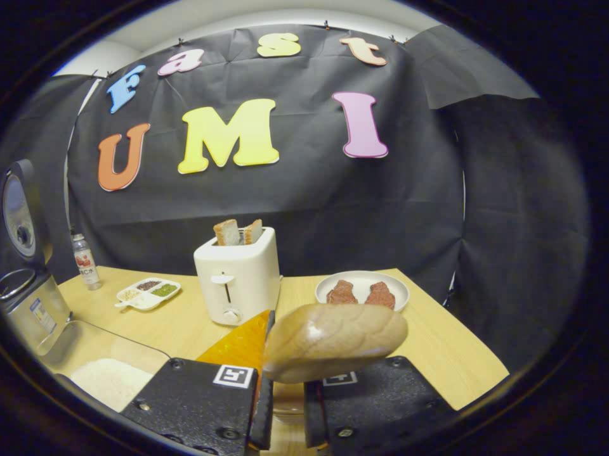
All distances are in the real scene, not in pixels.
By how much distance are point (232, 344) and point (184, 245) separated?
0.656 m

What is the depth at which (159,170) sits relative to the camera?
1.905 feet

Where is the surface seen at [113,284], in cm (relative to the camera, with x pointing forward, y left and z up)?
(41.1, 60.4, -20.4)

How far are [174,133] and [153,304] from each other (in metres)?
0.667

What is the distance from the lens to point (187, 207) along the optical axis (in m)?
0.613

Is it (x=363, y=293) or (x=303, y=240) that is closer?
(x=363, y=293)

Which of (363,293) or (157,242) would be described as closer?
(363,293)

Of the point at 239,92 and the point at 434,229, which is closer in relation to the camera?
the point at 239,92

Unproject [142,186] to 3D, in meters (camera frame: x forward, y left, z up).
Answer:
(0.572, 0.600, 0.184)

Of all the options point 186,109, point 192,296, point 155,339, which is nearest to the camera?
point 155,339

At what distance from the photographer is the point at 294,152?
0.638 m

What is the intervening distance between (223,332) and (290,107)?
2.568 ft

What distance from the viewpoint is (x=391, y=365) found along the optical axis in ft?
0.214

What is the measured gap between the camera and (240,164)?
24.73 inches

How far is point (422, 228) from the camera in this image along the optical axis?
704 millimetres

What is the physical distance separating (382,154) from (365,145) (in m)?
0.070

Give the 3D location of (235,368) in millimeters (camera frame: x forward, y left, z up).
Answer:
(63, 28, -69)

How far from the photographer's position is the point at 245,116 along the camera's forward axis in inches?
24.00

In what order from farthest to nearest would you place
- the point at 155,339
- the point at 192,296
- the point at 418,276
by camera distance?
the point at 418,276, the point at 192,296, the point at 155,339

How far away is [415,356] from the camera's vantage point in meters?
0.213

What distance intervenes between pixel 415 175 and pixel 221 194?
707mm

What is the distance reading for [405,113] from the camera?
2.047 ft

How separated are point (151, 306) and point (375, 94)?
3.463 feet
